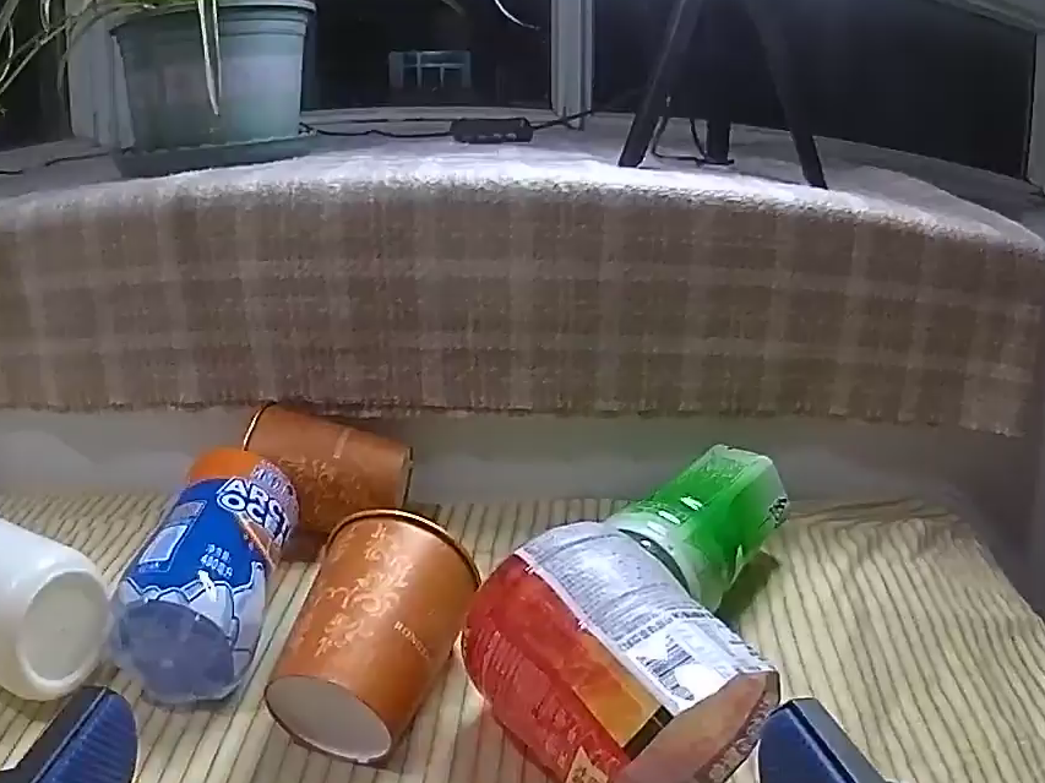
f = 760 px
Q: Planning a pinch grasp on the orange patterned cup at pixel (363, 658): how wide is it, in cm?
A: Just about 6.0 cm.
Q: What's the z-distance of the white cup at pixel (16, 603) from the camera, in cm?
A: 27.2 cm.
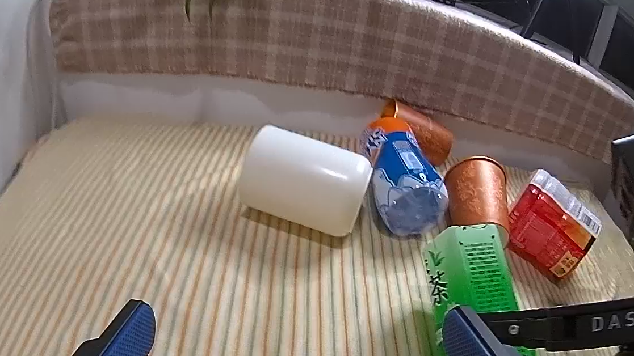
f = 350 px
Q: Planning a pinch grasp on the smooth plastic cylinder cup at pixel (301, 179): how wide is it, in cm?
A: Just about 6.8 cm.
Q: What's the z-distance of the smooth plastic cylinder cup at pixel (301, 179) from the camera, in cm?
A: 26.6 cm.
